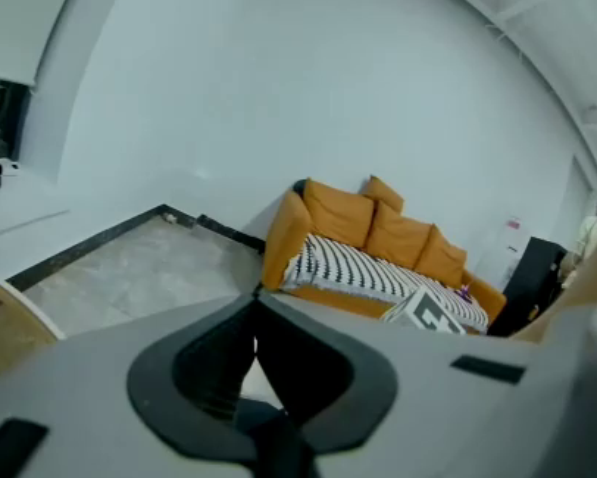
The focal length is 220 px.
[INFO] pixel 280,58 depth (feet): 3.9
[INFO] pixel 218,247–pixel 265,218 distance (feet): 1.3
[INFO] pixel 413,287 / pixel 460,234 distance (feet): 3.5
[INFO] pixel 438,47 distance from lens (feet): 4.2
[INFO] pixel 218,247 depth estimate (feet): 4.8
